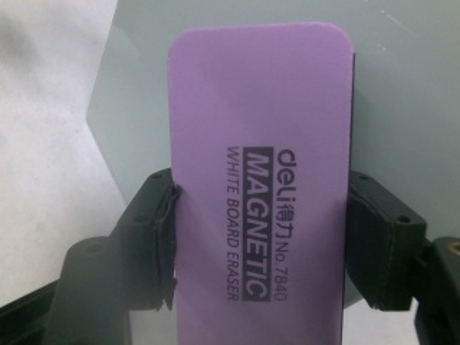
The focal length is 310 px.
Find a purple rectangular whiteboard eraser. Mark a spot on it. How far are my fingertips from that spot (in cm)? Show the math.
Where the fingertips would meet: pixel (252, 190), depth ≈ 11.2 cm
Purple rectangular whiteboard eraser: pixel (260, 78), depth ≈ 8.3 cm
Ahead = object depth − fingertip depth = 8.3 − 11.2 = -2.9 cm
Right of the fingertips ≈ 0.0 cm
Down from the fingertips ≈ -3.1 cm
Distance = √(ahead² + right² + down²) = √((-2.9)² + 0.0² + (-3.1)²) = 4.2 cm
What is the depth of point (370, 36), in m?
0.107
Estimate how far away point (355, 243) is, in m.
0.082
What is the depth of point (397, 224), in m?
0.068
